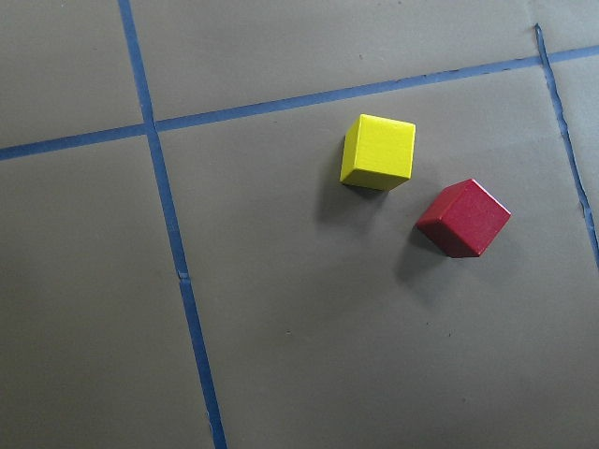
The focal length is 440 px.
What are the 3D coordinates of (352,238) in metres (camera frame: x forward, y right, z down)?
(0.400, 0.048, 0.011)

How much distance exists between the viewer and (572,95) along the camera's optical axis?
451 mm

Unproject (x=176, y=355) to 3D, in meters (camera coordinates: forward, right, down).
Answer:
(0.367, -0.104, 0.109)

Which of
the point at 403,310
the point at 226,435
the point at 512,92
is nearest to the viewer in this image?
the point at 226,435

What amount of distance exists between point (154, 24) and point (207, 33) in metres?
0.047

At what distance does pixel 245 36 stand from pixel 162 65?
0.266 ft

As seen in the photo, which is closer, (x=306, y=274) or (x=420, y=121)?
(x=306, y=274)

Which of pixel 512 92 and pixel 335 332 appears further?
pixel 512 92

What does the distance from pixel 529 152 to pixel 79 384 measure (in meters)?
0.465

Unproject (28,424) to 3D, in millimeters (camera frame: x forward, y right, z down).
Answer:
(345, -216, 157)

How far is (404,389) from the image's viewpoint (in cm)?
39.4

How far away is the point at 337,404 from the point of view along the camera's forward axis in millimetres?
383

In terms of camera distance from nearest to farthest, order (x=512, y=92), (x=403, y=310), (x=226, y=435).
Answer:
1. (x=226, y=435)
2. (x=403, y=310)
3. (x=512, y=92)

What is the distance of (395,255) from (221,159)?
18.2 centimetres

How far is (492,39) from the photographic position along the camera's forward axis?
17.46 inches

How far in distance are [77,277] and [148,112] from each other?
15.4 centimetres

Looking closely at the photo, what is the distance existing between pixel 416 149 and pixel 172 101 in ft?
0.758

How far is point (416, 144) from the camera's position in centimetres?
41.9

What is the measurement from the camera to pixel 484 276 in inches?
16.39

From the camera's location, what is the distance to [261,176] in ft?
1.291

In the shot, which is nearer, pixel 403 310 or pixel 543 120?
pixel 403 310

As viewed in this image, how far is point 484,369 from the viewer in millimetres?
407

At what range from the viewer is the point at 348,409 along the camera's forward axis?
384mm
